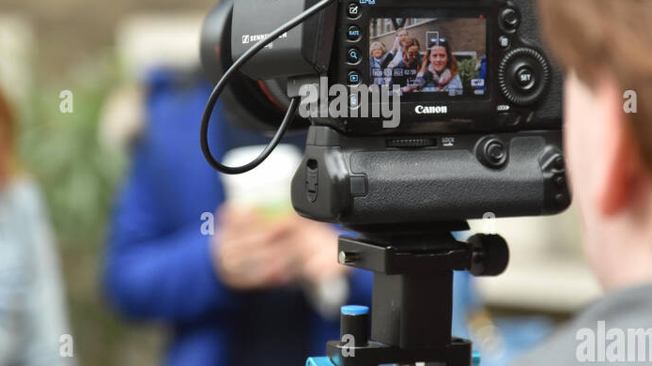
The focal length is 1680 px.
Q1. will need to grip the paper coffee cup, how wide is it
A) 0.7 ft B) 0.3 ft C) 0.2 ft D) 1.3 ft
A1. B)

